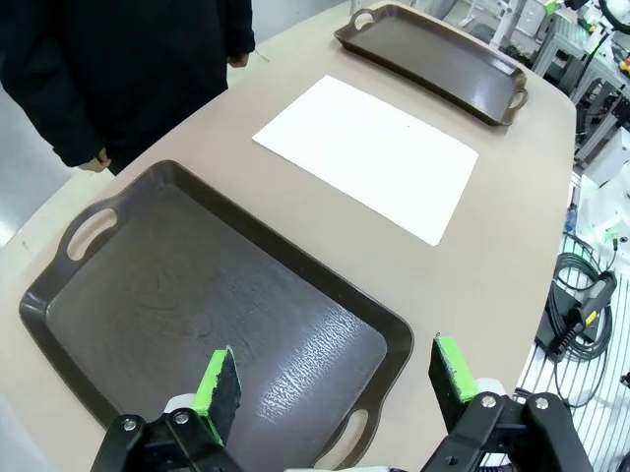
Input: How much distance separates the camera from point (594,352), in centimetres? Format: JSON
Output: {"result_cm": 52.8}
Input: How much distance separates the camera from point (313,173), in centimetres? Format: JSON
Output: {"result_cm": 48.1}
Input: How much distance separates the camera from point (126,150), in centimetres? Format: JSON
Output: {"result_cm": 63.5}
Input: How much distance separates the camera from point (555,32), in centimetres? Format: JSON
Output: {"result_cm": 139.8}
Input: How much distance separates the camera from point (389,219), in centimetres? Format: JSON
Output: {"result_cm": 45.8}
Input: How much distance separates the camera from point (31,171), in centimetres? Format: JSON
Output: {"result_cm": 145.7}
